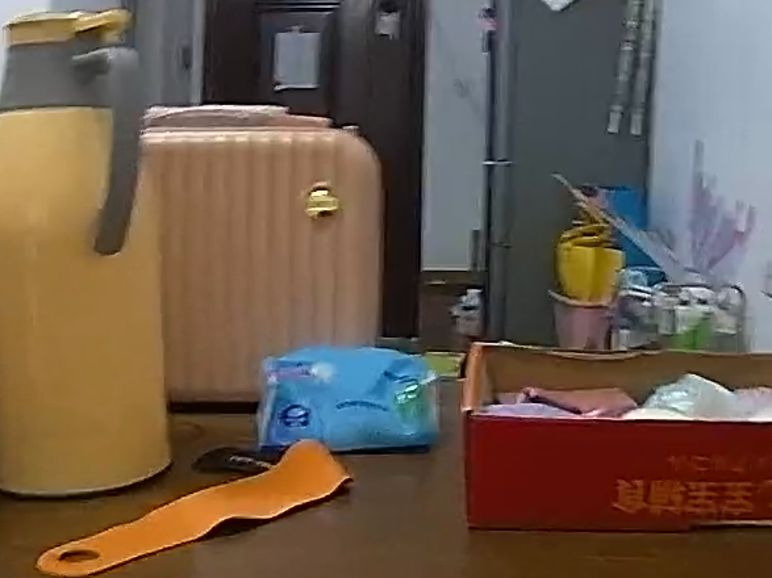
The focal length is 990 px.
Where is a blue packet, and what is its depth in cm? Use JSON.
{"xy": [345, 398], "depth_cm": 71.7}
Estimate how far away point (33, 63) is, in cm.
55.7
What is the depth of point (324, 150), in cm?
78.1
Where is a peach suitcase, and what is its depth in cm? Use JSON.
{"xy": [271, 208], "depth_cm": 78.3}
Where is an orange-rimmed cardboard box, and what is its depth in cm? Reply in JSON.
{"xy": [534, 476], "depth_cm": 56.9}
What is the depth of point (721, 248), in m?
2.66
